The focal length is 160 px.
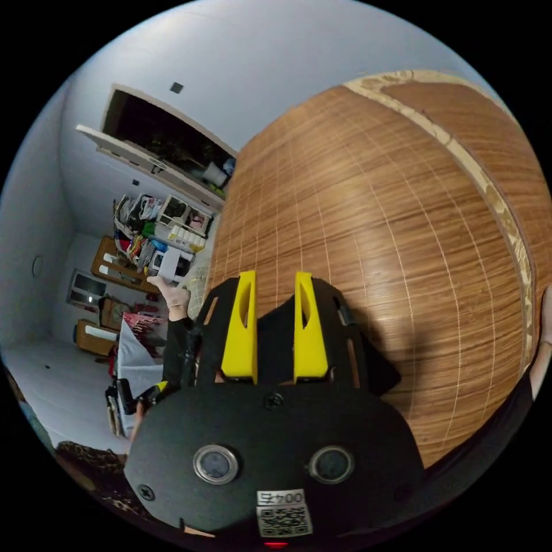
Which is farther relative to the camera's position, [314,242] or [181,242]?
[181,242]

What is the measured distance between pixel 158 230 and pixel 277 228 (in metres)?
3.40

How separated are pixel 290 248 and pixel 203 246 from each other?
3.15m

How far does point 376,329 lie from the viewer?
10.23 inches

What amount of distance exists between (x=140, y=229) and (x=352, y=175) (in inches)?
152.25

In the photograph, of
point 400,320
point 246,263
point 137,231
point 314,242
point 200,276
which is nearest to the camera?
point 400,320

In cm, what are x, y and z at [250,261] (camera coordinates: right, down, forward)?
(-9.2, -6.4, 56.2)

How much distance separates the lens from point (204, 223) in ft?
10.35

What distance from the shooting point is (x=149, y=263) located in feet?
8.95

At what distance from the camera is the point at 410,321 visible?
8.79 inches

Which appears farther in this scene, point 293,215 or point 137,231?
point 137,231

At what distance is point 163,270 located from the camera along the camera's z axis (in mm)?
2842

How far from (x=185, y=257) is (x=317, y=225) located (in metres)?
3.65

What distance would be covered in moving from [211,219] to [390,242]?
3.72 metres

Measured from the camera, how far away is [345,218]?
1.214 feet

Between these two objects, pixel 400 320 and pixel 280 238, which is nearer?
pixel 400 320

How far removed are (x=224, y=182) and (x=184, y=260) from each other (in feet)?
7.07

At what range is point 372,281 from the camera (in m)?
0.29

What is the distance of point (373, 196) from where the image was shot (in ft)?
1.08

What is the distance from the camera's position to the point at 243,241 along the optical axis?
638 mm

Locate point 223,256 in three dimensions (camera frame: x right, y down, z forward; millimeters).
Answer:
(-242, -105, 706)

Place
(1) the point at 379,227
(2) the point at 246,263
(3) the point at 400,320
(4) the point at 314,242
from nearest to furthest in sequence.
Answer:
(3) the point at 400,320 → (1) the point at 379,227 → (4) the point at 314,242 → (2) the point at 246,263

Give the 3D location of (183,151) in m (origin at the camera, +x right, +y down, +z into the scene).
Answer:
(-2.233, -3.053, 2.688)
